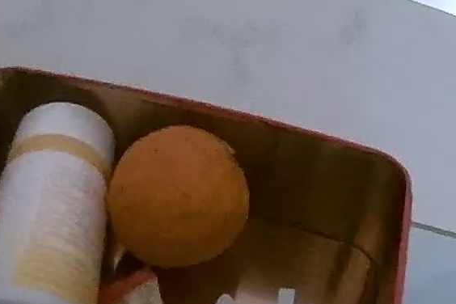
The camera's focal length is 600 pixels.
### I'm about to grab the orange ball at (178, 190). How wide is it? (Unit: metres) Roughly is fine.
0.05 metres

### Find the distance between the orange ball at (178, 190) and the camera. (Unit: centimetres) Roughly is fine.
21 centimetres

